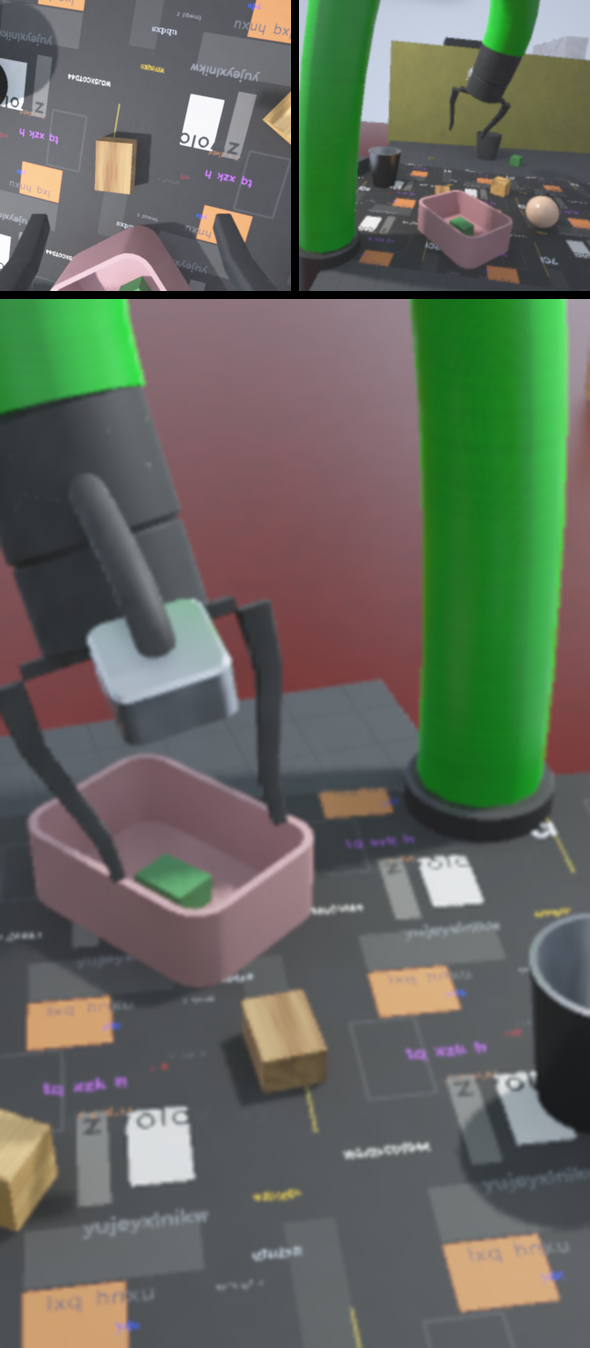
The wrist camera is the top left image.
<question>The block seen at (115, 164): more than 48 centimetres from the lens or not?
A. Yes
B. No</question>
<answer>B</answer>
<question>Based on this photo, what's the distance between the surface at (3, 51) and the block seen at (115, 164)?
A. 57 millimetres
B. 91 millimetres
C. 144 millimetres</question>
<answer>C</answer>
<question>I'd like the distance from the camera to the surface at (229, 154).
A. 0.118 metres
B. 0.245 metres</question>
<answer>B</answer>
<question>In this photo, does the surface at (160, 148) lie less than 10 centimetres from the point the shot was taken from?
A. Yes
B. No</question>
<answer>B</answer>
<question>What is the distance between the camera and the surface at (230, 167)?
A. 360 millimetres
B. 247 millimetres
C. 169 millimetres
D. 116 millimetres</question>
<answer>B</answer>
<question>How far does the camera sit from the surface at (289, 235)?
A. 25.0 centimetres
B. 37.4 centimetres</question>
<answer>A</answer>
